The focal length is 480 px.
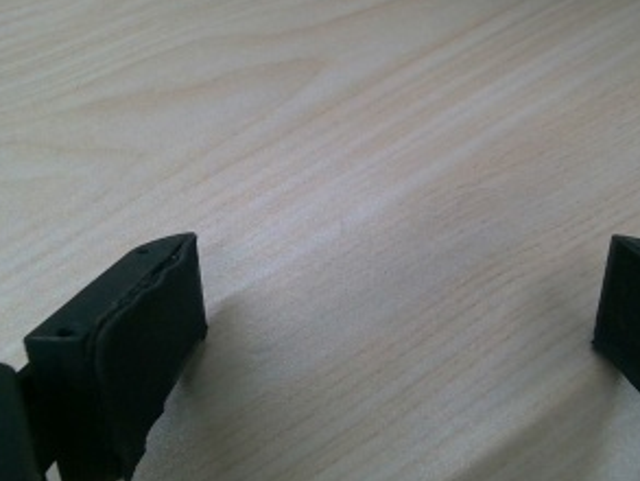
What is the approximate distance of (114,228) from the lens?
117 mm

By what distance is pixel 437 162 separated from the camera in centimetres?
11.9

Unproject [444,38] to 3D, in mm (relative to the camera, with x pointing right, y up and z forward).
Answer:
(37, 61, 139)

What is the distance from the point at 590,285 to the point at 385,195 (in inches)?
2.01

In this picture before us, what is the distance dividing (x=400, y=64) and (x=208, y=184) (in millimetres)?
64

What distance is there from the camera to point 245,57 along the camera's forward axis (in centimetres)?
14.0

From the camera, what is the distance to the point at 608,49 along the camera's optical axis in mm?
132

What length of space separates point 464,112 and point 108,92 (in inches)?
3.91

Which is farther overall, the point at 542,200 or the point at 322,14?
the point at 322,14

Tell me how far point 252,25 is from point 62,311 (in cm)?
11.1

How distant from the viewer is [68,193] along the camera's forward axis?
0.403ft

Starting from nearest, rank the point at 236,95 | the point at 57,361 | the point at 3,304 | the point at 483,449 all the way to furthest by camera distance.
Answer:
1. the point at 57,361
2. the point at 483,449
3. the point at 3,304
4. the point at 236,95

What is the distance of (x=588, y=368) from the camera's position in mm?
93

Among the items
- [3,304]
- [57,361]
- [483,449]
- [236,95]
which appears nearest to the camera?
[57,361]

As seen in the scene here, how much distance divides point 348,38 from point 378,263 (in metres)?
0.07

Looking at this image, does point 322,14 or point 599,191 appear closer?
point 599,191

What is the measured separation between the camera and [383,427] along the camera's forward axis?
92mm

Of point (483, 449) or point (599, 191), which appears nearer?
point (483, 449)

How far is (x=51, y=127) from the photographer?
0.13m

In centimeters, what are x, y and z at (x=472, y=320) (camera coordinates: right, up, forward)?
(3.3, -1.7, 10.0)

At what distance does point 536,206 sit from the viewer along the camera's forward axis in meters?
0.11

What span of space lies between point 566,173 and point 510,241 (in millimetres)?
26

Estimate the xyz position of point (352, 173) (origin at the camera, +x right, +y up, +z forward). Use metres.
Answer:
(0.008, 0.017, 0.119)
